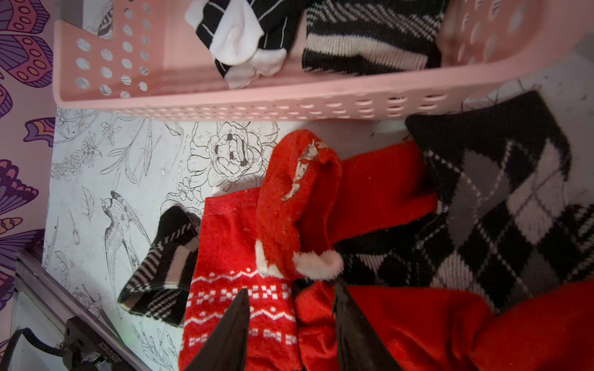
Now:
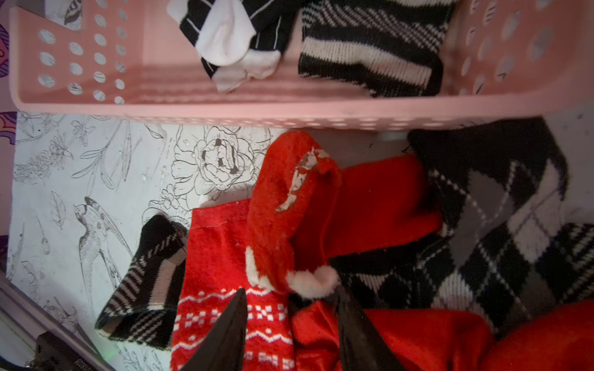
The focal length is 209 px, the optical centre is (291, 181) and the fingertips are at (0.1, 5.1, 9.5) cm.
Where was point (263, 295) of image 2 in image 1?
[269, 276]
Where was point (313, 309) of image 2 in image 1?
[315, 288]
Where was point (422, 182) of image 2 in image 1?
[420, 166]
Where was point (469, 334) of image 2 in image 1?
[467, 313]
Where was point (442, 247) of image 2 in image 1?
[440, 226]
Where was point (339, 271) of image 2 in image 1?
[341, 253]
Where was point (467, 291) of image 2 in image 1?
[467, 271]
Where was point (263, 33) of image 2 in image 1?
[270, 34]
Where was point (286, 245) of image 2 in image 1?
[291, 228]
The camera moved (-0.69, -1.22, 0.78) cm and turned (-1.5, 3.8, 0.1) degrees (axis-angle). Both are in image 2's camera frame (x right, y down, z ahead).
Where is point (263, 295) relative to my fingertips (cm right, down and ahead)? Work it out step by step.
Same point in image 1: (269, 276)
Lens distortion: small
With the camera's turn undone = (269, 276) rotated by (1.5, -3.8, -0.1) degrees = (255, 270)
Disparity in y = 270 - 295 = -25 px
Pixels from centre = 270 - 181 = 89 px
Depth = (focal length * move down - pixels from centre * move ahead) / disparity = (209 * (-1.22) - 89 * 0.78) / (-25) = (-254.98 - 69.42) / (-25) = -324.4 / (-25) = 13.0 cm
Right of the camera ~ -1.7 cm
Down from the camera ~ 6.6 cm
Offset = (right, down, depth) - fingertips = (-1.7, 6.6, 13.0) - (0.1, 5.1, 9.5) = (-1.8, 1.5, 3.5) cm
Between the fingers? no
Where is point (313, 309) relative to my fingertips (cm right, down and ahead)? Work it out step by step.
Same point in image 1: (315, 288)
Lens distortion: small
With the camera's turn undone = (315, 288) rotated by (1.5, -3.8, -0.1) degrees = (301, 281)
Disparity in y = 281 - 309 = -28 px
Pixels from centre = 281 - 181 = 100 px
Depth = (focal length * move down - pixels from centre * move ahead) / disparity = (209 * (-1.22) - 100 * 0.78) / (-28) = (-254.98 - 78) / (-28) = -332.98 / (-28) = 11.9 cm
Right of the camera ~ 1.3 cm
Down from the camera ~ 6.8 cm
Offset = (right, down, depth) - fingertips = (1.3, 6.8, 11.9) - (0.1, 5.1, 9.5) = (1.2, 1.7, 2.4) cm
Between the fingers? no
